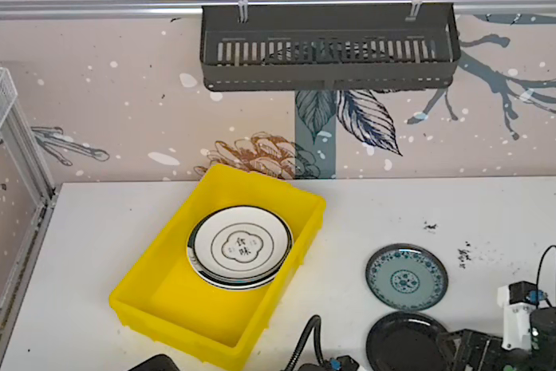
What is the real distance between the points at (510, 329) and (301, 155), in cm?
62.7
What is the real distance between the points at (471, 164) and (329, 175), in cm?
31.3
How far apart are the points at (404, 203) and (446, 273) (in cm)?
20.9
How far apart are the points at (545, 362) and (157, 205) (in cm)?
84.1
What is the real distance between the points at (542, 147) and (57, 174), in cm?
104.9
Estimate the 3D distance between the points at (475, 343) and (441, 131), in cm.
57.1
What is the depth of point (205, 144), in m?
1.231
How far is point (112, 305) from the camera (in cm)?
95.1
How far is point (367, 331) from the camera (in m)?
1.002
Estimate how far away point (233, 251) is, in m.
1.092
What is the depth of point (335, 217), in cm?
119.3
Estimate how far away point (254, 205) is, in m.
1.173
